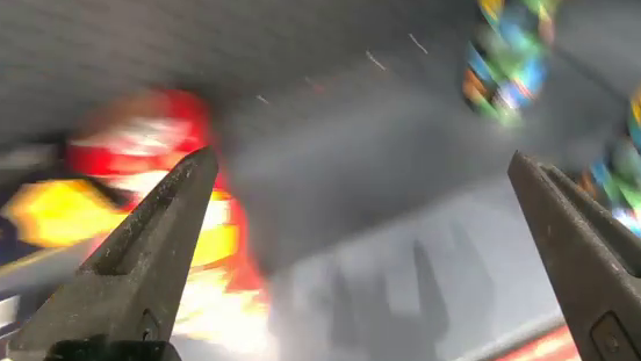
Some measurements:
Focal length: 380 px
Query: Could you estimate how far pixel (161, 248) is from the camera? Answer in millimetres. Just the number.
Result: 88
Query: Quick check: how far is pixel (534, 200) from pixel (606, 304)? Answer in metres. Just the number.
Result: 0.038
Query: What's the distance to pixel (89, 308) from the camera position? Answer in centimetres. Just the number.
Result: 7.1
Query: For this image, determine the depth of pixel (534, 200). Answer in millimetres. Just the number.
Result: 110
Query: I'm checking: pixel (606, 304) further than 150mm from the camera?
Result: no
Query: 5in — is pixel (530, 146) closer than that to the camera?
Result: no
